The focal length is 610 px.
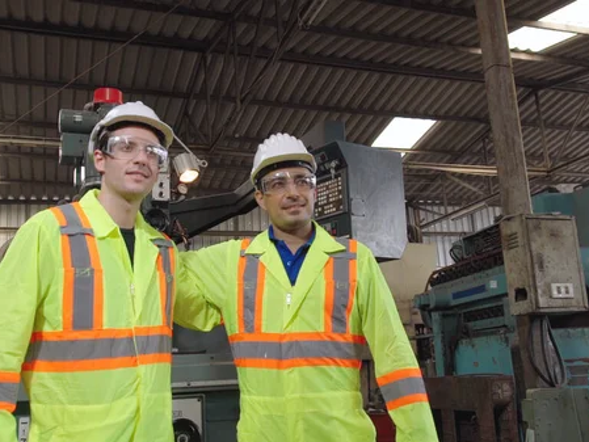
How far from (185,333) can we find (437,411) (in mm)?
2733

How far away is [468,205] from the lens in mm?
12136

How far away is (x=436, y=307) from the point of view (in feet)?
19.9

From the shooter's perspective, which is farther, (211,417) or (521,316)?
(521,316)

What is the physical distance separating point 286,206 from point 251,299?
35cm

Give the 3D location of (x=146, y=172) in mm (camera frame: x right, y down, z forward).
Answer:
(-440, -144, 1801)

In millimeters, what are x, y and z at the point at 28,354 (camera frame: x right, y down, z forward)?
(-695, 349, 1580)

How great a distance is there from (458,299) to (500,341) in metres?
0.72

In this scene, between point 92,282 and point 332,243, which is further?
point 332,243

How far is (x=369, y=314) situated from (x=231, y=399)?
0.82 metres

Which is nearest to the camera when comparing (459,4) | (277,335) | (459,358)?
(277,335)

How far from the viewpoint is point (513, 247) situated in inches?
165

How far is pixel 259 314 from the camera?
2.00 m

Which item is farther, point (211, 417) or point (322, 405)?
point (211, 417)

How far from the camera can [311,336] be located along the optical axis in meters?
1.96

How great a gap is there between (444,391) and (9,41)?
5.97m

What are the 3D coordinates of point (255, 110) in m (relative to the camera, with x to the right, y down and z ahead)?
(-0.58, -1.61, 8.90)

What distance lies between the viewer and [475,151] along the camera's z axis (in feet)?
36.7

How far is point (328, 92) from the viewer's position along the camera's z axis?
8.66 meters

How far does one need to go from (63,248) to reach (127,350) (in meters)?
0.33

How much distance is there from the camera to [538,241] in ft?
13.4

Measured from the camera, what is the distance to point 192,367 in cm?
235

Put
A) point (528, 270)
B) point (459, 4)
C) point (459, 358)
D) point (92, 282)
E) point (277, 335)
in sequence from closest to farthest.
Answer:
point (92, 282) → point (277, 335) → point (528, 270) → point (459, 358) → point (459, 4)
